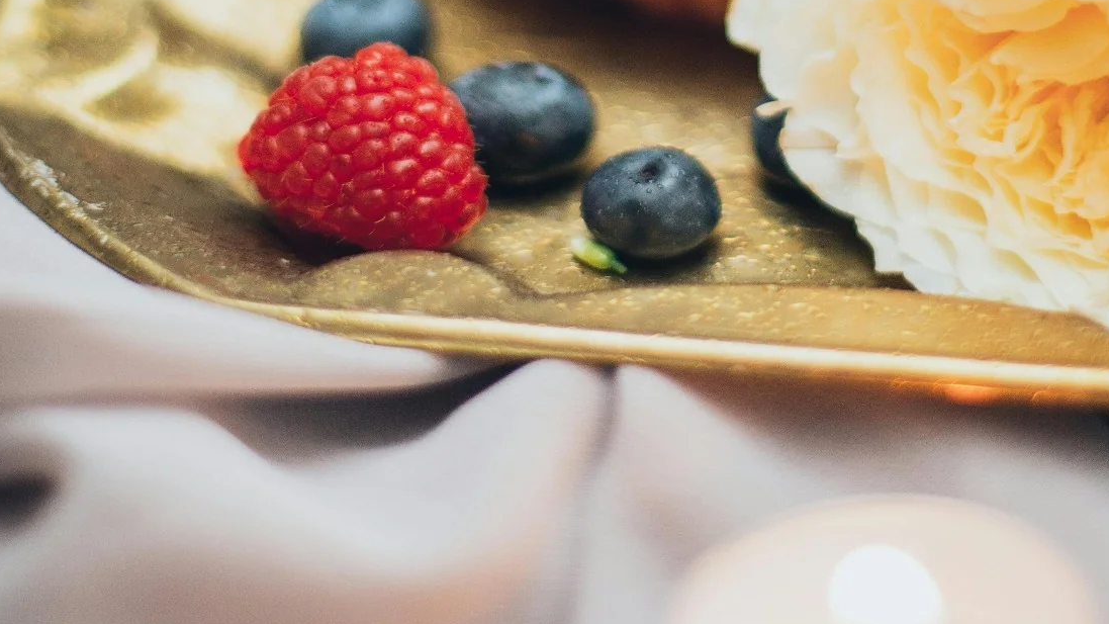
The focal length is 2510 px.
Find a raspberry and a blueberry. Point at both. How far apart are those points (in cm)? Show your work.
Raspberry: at (367, 152), depth ≈ 25.7 cm
Blueberry: at (650, 202), depth ≈ 25.6 cm
Difference in the image plane ≈ 2.9 cm
Depth difference = 25.7 - 25.6 = 0.1 cm
Total distance = sqrt(difference in the image plane^2 + depth difference^2) = sqrt(2.9^2 + 0.1^2) = 2.9 cm
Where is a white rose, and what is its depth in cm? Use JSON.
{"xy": [1087, 65], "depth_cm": 23.6}
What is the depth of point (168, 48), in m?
0.293
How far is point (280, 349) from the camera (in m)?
0.242
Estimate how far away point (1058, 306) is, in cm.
24.0
